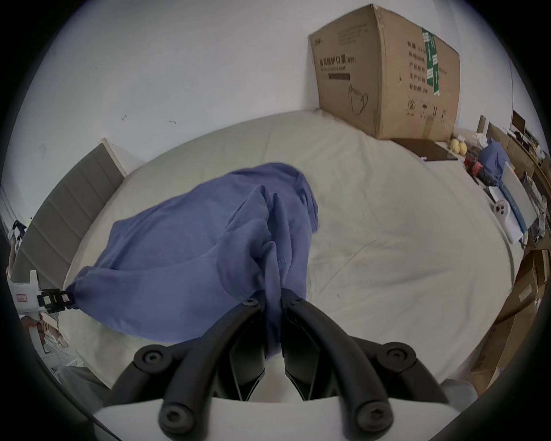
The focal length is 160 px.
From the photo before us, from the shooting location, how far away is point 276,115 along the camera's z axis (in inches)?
32.51

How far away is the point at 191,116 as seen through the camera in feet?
2.58

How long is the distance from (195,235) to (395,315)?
330 millimetres

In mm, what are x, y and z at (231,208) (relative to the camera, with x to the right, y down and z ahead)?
(-83, -24, 295)

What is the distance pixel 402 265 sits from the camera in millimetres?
179

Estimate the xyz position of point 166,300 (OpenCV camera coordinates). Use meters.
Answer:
(-0.169, 0.122, 0.196)

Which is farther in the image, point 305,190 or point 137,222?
point 137,222

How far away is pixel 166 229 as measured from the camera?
0.977ft

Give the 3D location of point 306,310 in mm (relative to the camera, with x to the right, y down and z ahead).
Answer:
(16, 47, 77)

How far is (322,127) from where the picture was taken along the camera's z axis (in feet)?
1.86

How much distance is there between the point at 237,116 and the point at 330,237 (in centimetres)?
95.7

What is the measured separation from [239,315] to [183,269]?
0.21 m

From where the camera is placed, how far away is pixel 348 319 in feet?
0.51

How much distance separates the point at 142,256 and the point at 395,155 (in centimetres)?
68.1

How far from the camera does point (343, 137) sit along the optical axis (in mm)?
469

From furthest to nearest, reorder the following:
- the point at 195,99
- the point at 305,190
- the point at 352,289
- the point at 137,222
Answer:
the point at 195,99 → the point at 137,222 → the point at 305,190 → the point at 352,289

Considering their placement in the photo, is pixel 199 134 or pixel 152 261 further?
pixel 199 134

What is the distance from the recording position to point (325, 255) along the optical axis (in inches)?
8.52

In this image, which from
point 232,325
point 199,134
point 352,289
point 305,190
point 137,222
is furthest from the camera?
point 199,134

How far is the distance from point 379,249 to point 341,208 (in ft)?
0.32

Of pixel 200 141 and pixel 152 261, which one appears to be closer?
pixel 152 261

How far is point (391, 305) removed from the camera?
0.15 meters

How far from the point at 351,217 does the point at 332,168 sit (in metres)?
0.15
